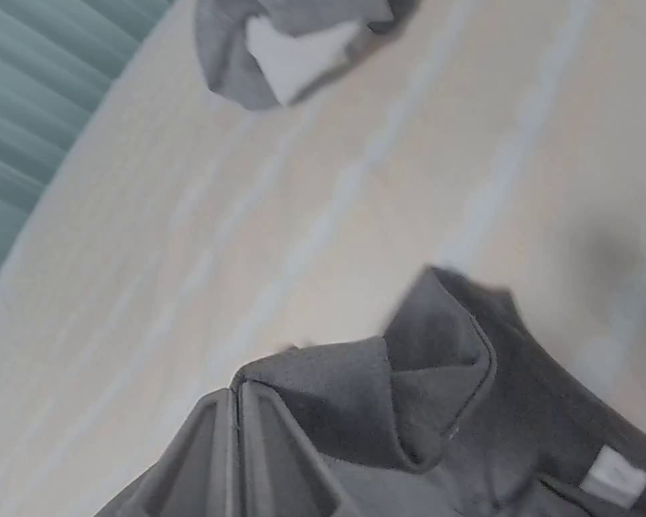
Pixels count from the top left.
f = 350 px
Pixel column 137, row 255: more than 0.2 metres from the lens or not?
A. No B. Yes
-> B
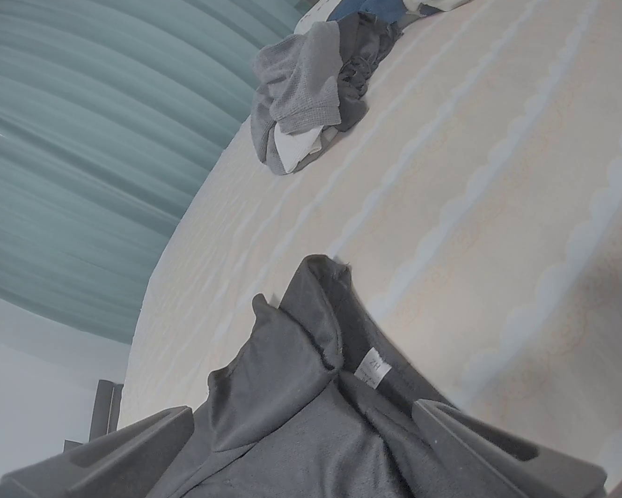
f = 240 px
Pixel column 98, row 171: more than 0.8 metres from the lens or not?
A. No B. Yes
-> B
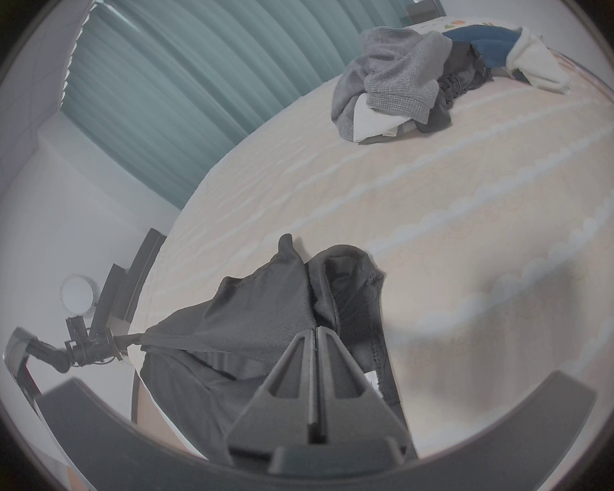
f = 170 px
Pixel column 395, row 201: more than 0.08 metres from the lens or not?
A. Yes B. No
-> A
